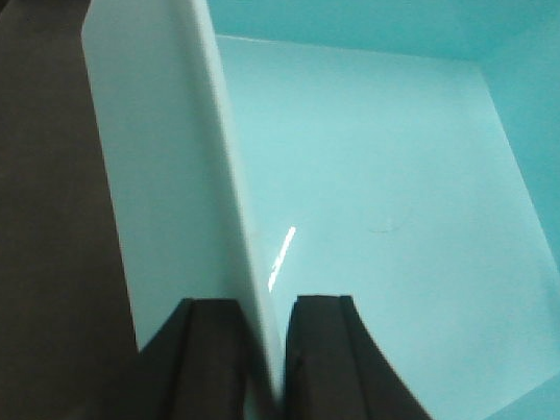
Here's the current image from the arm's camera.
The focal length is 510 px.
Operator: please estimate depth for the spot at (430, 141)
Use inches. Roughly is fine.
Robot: 12 in
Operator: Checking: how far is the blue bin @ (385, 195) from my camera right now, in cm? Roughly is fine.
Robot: 27 cm
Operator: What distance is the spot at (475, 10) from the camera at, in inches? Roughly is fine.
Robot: 12 in
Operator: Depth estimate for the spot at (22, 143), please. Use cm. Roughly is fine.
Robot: 63 cm
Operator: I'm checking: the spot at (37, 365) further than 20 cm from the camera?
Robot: Yes
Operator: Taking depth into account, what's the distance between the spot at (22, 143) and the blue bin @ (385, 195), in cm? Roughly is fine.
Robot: 53 cm
